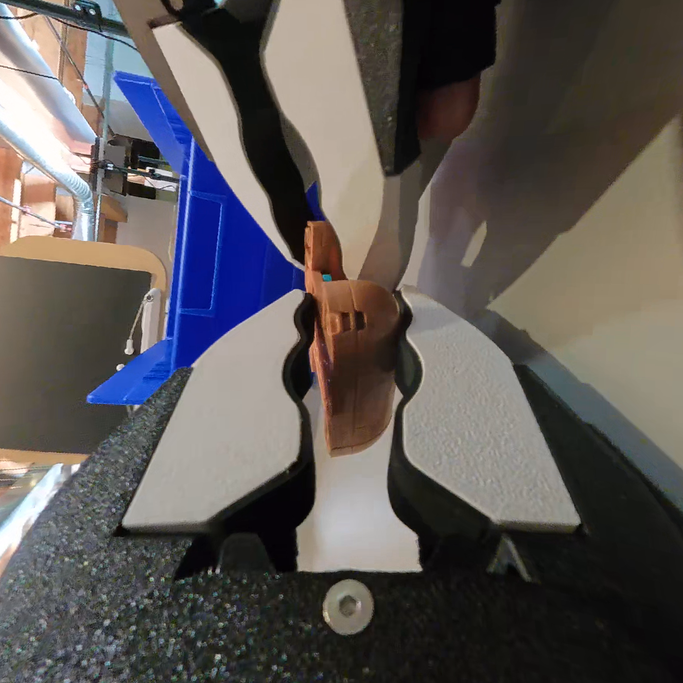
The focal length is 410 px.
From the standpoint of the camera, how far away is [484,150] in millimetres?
141

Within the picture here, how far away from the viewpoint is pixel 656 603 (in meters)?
0.054

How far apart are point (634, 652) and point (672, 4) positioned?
0.386 feet

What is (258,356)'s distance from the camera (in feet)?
0.319

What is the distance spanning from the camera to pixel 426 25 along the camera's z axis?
80mm

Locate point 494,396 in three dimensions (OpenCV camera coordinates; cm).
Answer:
(3.2, 1.1, 8.5)

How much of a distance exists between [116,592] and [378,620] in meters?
0.035

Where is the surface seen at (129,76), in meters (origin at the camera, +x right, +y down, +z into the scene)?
(-0.132, -0.167, 0.256)

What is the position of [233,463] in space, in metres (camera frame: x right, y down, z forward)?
(-0.019, 0.021, 0.073)

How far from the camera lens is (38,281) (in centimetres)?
63.4

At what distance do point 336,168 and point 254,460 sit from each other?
0.074 m

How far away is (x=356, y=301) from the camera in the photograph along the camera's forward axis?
10.3cm

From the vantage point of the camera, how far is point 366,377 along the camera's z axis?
0.352 ft

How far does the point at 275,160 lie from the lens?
131mm

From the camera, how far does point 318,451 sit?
29.9 cm
